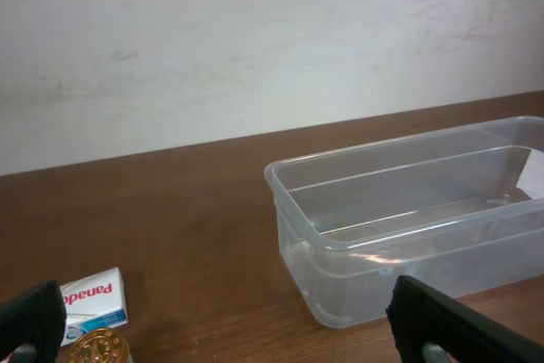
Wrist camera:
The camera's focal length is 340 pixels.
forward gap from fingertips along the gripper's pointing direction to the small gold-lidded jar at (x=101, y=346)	7.8 centimetres.
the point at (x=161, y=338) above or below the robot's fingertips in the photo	Below.
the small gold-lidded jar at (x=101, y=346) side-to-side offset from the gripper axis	Left 8.5 centimetres.
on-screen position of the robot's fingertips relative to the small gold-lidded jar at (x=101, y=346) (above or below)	Above.
